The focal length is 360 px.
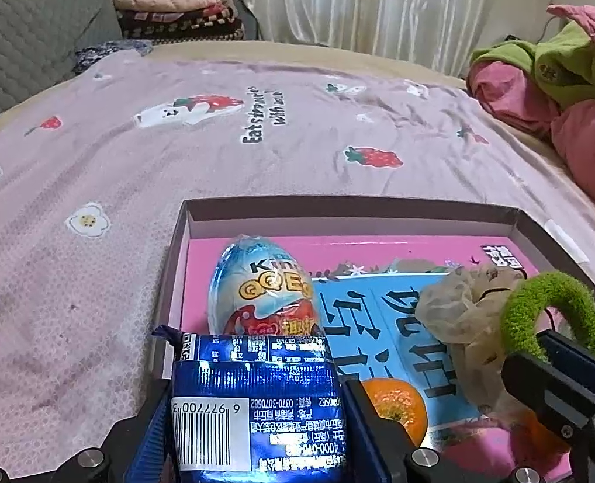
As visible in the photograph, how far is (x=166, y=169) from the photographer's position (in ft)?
1.094

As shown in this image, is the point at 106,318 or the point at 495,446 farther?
the point at 106,318

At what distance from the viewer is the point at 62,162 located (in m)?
0.325

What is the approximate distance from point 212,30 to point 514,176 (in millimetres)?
1630

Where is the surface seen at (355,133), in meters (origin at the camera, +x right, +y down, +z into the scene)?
(0.080, -0.149, 0.477)

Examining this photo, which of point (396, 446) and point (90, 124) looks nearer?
point (396, 446)

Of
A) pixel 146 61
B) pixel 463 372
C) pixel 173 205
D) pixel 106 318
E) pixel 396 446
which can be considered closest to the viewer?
pixel 396 446

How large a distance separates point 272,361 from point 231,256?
68 mm

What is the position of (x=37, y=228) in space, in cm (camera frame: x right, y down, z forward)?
(-19.9, -1.8, 22.8)

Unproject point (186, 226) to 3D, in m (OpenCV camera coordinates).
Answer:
(-0.077, -0.012, 0.243)

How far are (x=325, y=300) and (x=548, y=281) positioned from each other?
0.423ft

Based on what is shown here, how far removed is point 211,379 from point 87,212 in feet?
0.709

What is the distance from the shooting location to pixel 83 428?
0.130 metres

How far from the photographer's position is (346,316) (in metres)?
0.205

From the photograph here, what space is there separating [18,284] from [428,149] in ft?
1.632

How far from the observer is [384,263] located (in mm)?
251

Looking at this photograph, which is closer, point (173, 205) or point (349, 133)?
point (173, 205)

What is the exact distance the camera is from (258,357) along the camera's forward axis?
10.2 centimetres

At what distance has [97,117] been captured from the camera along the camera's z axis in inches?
17.39

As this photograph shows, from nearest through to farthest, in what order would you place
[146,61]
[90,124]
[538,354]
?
[538,354]
[90,124]
[146,61]

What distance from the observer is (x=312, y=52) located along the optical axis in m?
1.216

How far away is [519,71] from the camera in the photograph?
771 mm
